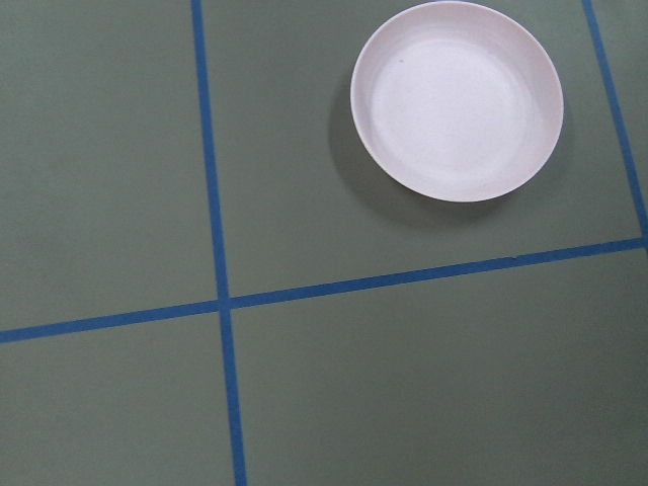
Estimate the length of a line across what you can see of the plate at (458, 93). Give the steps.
Physical size: about 20.0 cm
Edges: (351, 101), (562, 101)
Size in pixels = 562 - 351 = 211 px
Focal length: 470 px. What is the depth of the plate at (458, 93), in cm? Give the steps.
Distance = focal length * physical size / size in pixels = 470 * 20.0 / 211 = 44.5 cm
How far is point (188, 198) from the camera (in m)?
0.433
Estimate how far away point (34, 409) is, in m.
0.396
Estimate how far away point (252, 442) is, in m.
0.401
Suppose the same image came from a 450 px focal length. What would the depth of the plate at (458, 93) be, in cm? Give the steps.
Distance = focal length * physical size / size in pixels = 450 * 20.0 / 211 = 42.7 cm
